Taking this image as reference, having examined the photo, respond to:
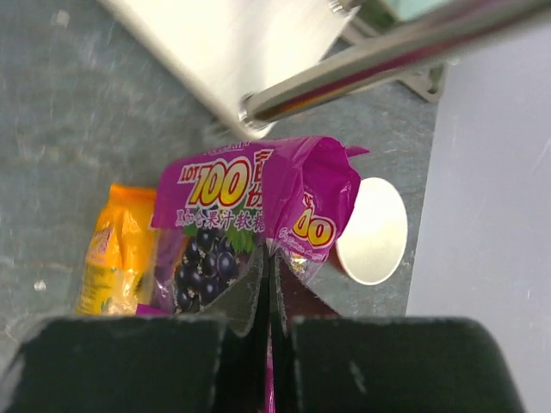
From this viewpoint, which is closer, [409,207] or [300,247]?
[300,247]

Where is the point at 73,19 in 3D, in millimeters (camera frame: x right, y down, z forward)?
(-155, -146, 258)

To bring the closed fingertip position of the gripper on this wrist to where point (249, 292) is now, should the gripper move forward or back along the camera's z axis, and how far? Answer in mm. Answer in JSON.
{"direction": "back", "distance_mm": 55}

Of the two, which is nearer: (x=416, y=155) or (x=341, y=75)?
(x=341, y=75)

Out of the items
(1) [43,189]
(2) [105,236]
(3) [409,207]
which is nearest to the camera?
(2) [105,236]

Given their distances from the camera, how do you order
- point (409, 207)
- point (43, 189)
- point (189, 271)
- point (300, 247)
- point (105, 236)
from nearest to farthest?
point (300, 247) → point (189, 271) → point (105, 236) → point (43, 189) → point (409, 207)

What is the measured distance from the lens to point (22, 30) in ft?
0.790

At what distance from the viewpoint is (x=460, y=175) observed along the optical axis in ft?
1.712

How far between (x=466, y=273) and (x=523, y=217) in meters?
0.106

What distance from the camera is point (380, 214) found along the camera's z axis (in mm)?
372

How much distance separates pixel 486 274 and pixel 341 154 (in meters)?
0.410

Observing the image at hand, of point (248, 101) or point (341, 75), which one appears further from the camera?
point (248, 101)

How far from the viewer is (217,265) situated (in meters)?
0.168

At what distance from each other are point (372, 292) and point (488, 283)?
160mm

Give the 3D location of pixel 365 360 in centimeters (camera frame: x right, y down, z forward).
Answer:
(0.9, 1.4, 3.1)

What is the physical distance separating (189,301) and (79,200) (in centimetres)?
14.8

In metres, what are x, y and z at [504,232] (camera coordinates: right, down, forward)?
(0.315, 0.035, 0.455)

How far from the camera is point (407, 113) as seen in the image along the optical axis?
19.72 inches

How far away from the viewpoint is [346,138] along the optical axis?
0.428 metres

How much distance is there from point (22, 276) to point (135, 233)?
0.311 feet

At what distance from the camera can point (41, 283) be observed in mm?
249

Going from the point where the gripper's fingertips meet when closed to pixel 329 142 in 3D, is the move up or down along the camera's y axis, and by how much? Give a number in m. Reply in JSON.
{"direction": "up", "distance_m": 0.052}

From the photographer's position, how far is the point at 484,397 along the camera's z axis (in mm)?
29

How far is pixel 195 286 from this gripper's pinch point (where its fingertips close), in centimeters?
5.2

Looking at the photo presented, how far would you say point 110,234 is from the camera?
0.225 m

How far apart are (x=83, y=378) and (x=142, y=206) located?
0.220 meters

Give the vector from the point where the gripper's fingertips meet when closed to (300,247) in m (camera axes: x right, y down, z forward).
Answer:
(0.014, -0.002, 0.013)
